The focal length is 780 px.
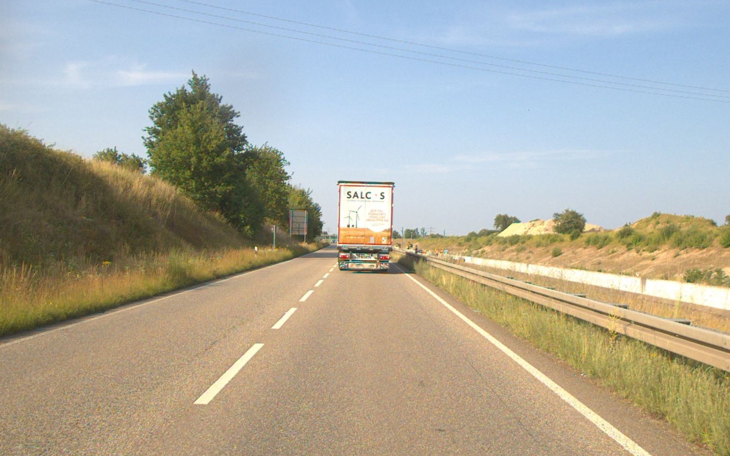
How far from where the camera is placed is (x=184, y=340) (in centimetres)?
1202

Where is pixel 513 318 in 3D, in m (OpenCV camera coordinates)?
(2.64, 1.54, 13.68)

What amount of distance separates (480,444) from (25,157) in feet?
98.3

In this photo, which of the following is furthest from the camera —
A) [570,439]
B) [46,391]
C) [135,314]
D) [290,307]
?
[290,307]

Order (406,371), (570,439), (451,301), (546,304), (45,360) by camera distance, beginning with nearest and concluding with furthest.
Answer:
(570,439), (406,371), (45,360), (546,304), (451,301)

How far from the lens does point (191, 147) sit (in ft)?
197

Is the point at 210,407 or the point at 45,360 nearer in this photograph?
the point at 210,407

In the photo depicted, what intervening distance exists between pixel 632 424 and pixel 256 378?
13.7 ft

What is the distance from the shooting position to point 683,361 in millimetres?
7919

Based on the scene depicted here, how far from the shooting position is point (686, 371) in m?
7.47

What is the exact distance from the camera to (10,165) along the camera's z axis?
2966 cm

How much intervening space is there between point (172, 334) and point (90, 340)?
130cm

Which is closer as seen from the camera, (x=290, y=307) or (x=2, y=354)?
(x=2, y=354)

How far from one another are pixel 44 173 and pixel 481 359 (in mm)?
27266

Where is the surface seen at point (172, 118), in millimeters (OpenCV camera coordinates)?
(-15920, -8604, 64439)

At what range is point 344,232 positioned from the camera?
34.8 meters

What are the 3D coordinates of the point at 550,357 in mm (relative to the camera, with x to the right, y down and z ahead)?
(2553, 1703, 10600)

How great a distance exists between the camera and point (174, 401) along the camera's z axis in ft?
24.3

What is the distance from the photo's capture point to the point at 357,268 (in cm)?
3498

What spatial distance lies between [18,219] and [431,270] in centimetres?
1561

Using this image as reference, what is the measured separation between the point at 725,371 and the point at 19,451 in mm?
5713

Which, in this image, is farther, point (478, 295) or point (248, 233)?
point (248, 233)

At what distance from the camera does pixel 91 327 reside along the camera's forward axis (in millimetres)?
13932
